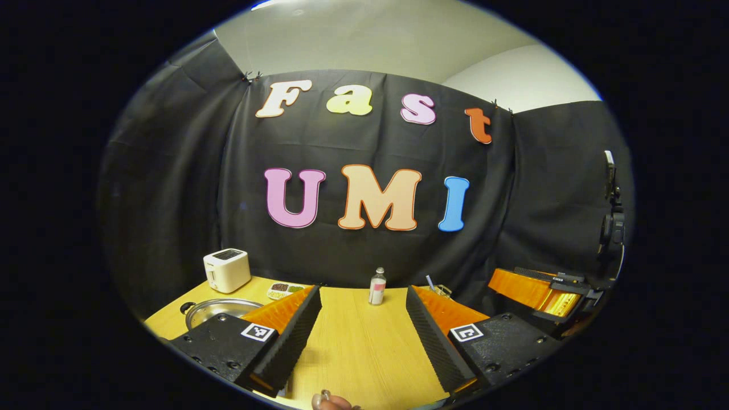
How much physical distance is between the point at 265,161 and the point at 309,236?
0.470m

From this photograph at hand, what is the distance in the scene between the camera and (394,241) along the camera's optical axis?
80.4cm

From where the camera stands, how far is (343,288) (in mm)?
785

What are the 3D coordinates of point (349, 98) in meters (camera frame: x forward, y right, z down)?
(0.775, -0.073, -0.638)

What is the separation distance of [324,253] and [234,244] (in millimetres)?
506

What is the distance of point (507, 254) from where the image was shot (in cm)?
71.5

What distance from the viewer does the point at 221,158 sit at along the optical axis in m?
0.736

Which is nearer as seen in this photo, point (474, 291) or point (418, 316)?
point (418, 316)

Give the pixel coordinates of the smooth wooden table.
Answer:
(364, 347)

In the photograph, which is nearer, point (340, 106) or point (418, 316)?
point (418, 316)

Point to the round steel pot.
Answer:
(219, 310)

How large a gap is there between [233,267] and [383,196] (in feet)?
2.393

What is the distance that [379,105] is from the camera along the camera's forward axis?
77.8 cm

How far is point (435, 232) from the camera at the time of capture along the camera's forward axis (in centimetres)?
80.6

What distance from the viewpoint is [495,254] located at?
803 millimetres

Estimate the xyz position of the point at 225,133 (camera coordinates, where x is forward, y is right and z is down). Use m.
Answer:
(0.711, -0.775, -0.471)

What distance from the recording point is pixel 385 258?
31.87 inches

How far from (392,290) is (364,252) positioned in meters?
0.262

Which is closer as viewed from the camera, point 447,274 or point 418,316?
point 418,316
